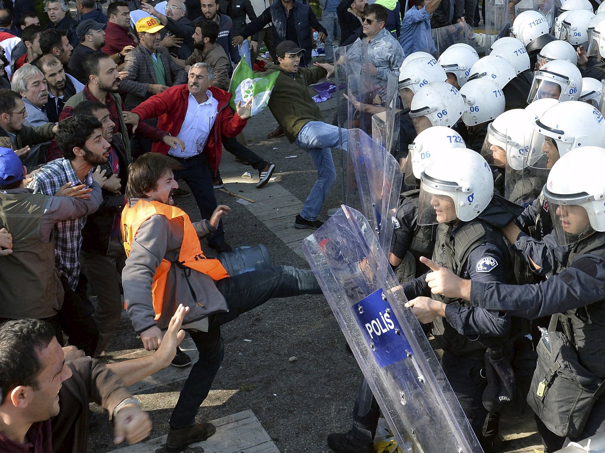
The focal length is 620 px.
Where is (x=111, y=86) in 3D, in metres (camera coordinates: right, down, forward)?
(-1.67, -1.22, 5.37)

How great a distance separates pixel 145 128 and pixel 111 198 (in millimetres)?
1543

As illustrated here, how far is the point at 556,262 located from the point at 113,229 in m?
3.01

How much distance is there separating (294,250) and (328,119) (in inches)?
170

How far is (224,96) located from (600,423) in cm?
460

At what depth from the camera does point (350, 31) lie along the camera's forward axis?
10.9 m

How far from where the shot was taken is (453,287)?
2.78m

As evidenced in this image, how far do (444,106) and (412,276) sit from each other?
1438mm

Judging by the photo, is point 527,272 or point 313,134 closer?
point 527,272

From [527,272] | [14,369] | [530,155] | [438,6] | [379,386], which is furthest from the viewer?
[438,6]

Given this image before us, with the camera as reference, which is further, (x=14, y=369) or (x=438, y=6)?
(x=438, y=6)

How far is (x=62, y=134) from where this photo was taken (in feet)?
13.9

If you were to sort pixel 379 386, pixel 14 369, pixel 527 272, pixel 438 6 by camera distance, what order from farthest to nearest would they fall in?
pixel 438 6
pixel 527 272
pixel 379 386
pixel 14 369

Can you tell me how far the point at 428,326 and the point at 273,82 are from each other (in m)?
3.13

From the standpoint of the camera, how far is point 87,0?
29.7 feet

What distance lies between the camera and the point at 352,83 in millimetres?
4801

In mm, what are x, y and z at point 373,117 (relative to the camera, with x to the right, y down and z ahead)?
(474, -734, 4125)

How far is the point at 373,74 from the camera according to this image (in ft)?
17.2

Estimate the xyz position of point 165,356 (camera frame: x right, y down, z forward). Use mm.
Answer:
(-584, 555, 2625)

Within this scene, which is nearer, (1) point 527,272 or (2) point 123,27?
(1) point 527,272

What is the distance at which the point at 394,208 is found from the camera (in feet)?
10.5

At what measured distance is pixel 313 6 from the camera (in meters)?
16.7

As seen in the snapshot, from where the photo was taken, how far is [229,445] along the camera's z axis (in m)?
3.88
